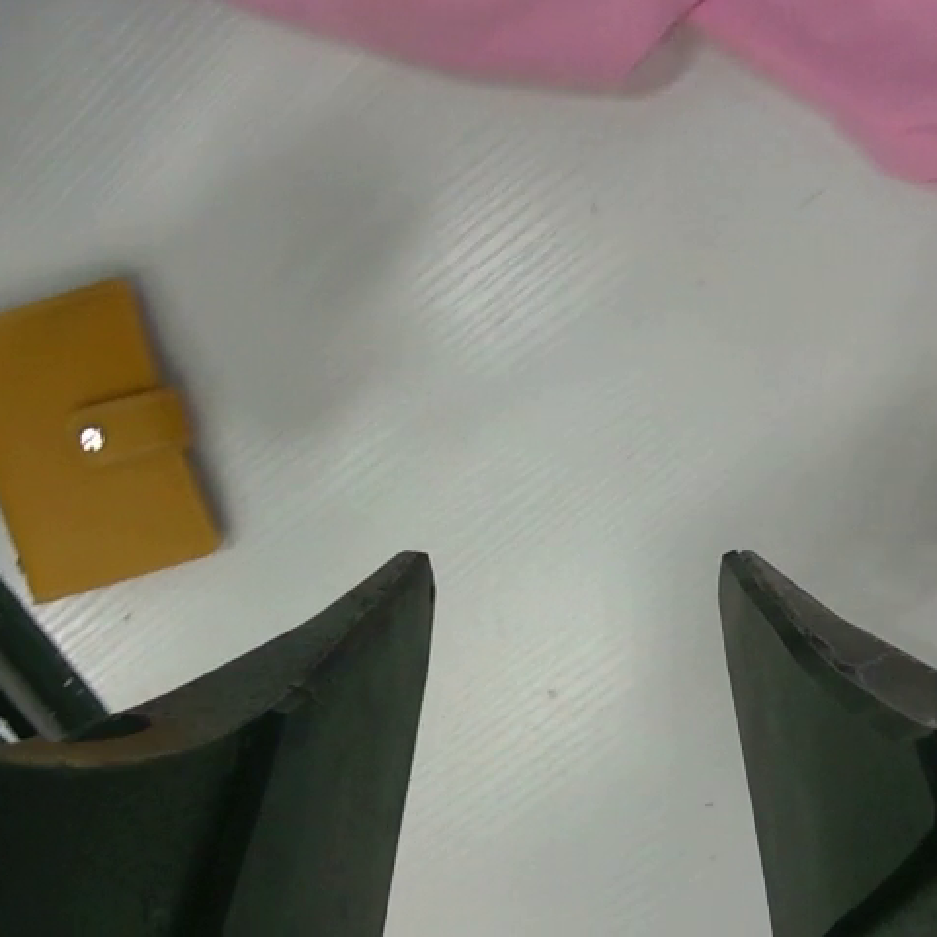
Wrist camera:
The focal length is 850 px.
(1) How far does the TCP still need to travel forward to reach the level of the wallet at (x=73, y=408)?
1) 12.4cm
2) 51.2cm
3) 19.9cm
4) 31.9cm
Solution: 1
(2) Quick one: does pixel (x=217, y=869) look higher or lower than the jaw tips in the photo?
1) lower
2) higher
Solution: 1
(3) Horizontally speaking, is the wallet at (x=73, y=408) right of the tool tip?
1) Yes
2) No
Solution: 2
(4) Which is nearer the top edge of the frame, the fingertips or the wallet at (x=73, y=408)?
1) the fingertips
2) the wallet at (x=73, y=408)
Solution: 2
